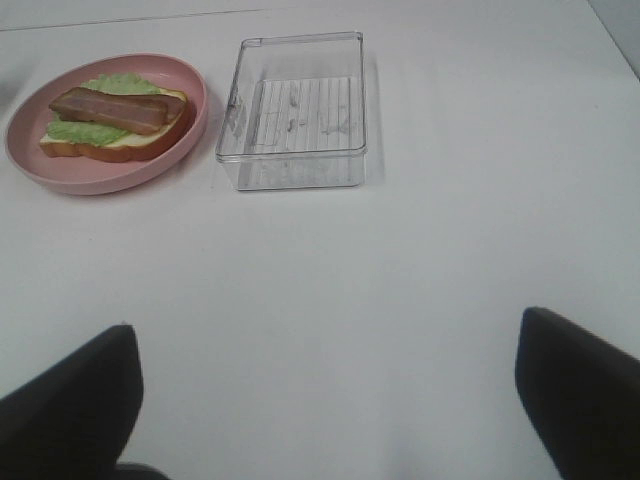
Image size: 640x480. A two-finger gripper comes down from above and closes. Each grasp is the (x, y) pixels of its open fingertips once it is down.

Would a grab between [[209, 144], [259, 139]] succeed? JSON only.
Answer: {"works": true}

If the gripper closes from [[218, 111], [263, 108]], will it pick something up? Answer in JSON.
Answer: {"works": true}

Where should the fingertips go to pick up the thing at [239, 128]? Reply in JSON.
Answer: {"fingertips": [[219, 110], [260, 118]]}

